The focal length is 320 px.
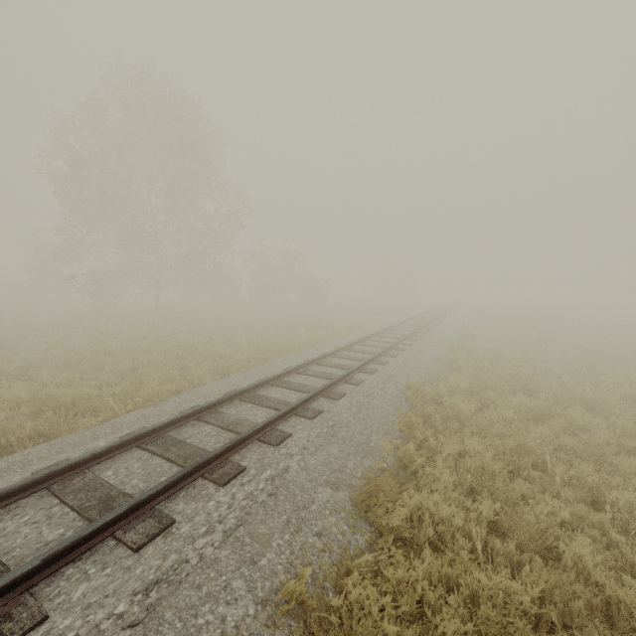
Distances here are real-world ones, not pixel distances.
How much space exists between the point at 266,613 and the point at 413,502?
7.29 feet

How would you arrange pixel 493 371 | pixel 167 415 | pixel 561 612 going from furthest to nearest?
pixel 493 371, pixel 167 415, pixel 561 612

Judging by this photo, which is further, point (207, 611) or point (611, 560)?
point (611, 560)

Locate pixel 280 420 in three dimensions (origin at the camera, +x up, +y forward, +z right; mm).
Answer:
(-2033, 6285, -737)

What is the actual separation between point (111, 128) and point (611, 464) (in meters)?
28.5

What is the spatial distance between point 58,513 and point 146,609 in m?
1.88

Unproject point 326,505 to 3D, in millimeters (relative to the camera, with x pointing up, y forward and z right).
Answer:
(-2575, 4371, 116)

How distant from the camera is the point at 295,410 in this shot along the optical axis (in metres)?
6.76

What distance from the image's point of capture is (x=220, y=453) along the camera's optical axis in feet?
16.0

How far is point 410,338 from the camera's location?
15.4 m

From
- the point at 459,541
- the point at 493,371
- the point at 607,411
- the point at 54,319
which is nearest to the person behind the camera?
the point at 459,541

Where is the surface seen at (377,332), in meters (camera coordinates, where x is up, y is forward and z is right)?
(-0.72, 15.95, 2.97)

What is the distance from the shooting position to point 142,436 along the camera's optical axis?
5445 mm

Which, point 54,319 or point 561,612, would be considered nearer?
point 561,612

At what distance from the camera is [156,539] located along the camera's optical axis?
3.52 meters

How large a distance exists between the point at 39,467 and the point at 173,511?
8.26 ft

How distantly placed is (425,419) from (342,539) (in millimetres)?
4172

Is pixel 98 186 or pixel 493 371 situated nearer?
pixel 493 371

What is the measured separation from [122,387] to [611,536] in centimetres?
1014

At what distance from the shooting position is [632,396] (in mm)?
9125

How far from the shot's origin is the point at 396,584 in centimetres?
360

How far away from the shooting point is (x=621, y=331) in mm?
19734
